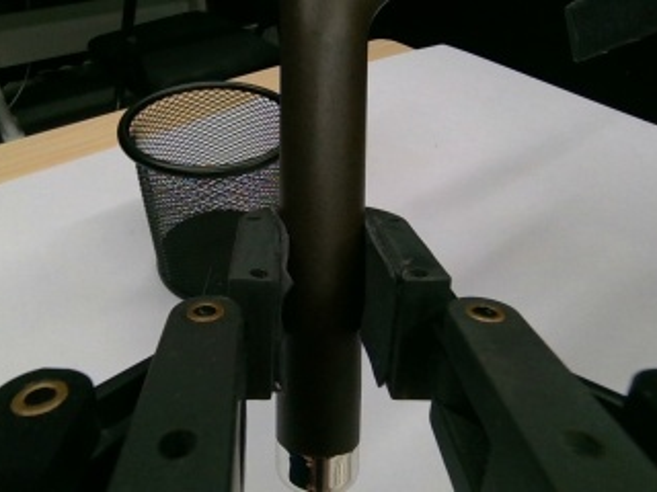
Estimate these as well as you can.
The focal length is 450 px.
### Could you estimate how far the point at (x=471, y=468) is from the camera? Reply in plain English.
Roughly 0.068 m from the viewpoint.

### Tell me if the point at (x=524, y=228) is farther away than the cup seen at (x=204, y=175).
yes

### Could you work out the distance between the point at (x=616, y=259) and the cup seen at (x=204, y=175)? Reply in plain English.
approx 0.285 m

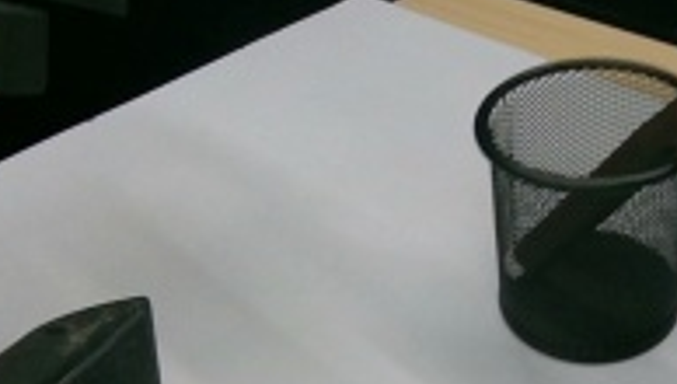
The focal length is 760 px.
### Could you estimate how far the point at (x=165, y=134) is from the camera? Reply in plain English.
Roughly 0.523 m from the viewpoint.

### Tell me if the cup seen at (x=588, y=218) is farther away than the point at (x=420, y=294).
no

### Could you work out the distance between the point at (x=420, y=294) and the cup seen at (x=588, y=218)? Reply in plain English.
approx 0.119 m

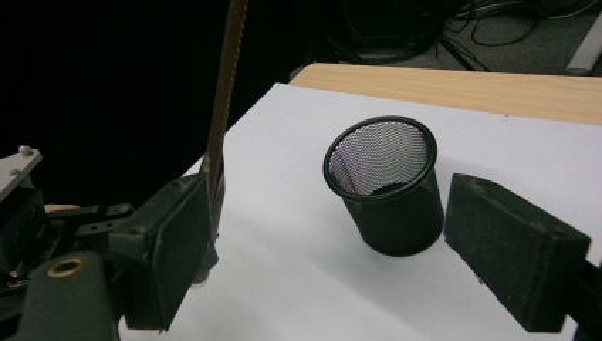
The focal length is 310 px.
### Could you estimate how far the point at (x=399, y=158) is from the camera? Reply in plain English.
Roughly 0.297 m from the viewpoint.

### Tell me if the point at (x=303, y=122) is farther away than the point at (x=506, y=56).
no

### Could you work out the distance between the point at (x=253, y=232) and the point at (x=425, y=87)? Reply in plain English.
approx 0.320 m

